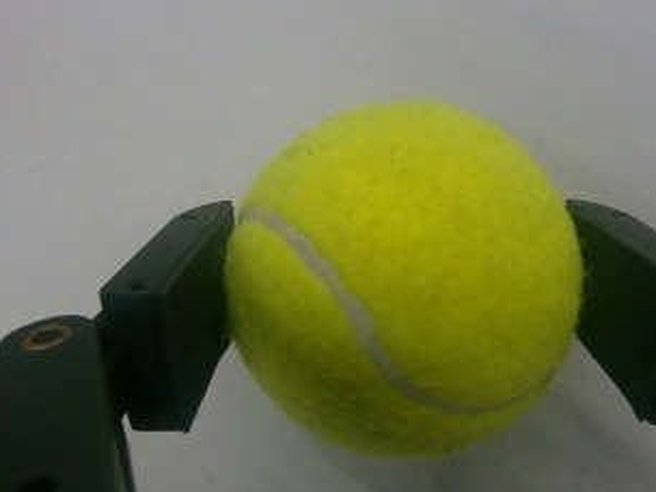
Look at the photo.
(1) which is deeper the surface at column 326, row 475 or the surface at column 318, row 290
Solution: the surface at column 326, row 475
(2) Guess how far the surface at column 538, row 247 is from the lens. I need it in centimeters.
Solution: 6.7 centimetres
(3) What's the distance from my viewpoint to the surface at column 119, row 96? I need it in centimeters.
Solution: 16.6 centimetres
(4) what depth is the surface at column 585, row 404 at
I need it in centimeters.
Solution: 10.8 centimetres
